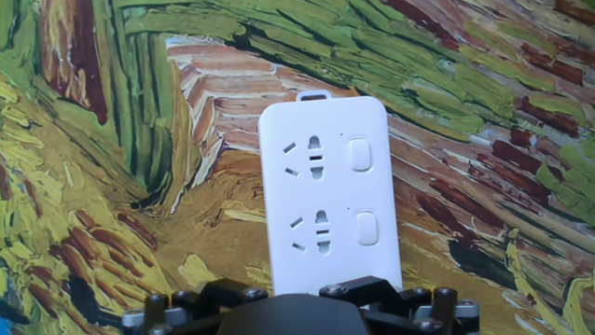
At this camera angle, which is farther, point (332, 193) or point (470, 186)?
point (470, 186)

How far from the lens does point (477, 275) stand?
27.3 cm

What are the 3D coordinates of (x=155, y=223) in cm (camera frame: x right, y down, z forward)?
(-8.4, 3.3, 25.1)

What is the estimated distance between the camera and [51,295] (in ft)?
0.81

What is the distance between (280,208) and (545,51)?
203 millimetres

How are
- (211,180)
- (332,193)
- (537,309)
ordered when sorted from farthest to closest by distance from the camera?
(537,309) > (211,180) > (332,193)

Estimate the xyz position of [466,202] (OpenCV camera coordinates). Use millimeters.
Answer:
(109, 23, 271)

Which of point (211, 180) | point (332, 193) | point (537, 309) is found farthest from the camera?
point (537, 309)

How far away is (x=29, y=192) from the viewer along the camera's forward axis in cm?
24.4

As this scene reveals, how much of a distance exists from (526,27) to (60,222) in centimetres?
31.2

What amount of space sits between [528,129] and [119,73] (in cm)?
25.8

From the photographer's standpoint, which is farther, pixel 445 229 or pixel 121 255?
pixel 445 229

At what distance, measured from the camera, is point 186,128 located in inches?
9.95

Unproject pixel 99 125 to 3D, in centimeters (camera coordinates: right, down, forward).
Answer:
(-11.6, -2.4, 24.7)

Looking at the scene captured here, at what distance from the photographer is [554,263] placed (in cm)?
27.8

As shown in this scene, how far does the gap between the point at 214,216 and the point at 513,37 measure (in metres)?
0.22

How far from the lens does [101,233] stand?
248mm

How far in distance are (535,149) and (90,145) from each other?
27.8 centimetres

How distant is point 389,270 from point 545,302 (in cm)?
12.3

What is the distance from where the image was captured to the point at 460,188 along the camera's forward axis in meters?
0.27

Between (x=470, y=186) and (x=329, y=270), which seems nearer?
(x=329, y=270)

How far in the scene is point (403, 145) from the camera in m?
0.27

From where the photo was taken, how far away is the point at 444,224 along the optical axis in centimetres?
27.0
